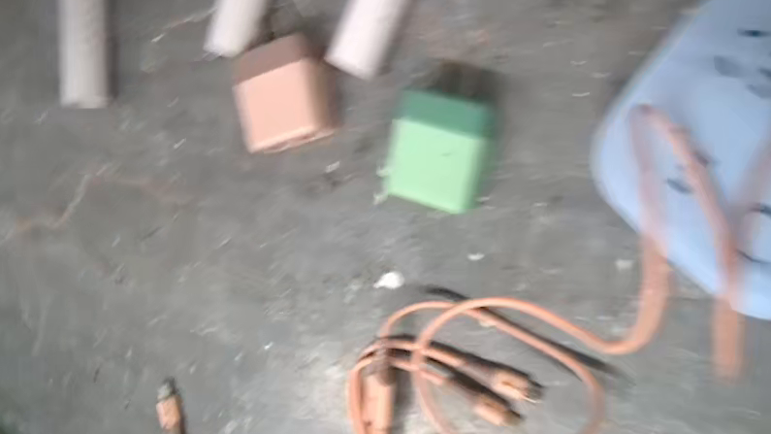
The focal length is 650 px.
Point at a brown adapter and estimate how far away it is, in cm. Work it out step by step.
Location: (285, 102)
Opposite edges: (272, 41), (294, 145)
Apparent size = √((294 − 272)² + (145 − 41)²) = 106 px
Physical size ≈ 4.8 cm
Depth = focal length × physical size / apparent size = 650 × 4.8 / 106 = 29.4 cm
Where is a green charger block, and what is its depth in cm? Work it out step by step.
Location: (433, 162)
Opposite edges: (391, 142), (487, 161)
Apparent size = √((487 − 391)² + (161 − 142)²) = 98 px
Physical size ≈ 4.3 cm
Depth = focal length × physical size / apparent size = 650 × 4.3 / 98 = 28.5 cm
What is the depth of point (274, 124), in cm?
31.0
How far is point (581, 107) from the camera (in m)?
0.284
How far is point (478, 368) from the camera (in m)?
0.298
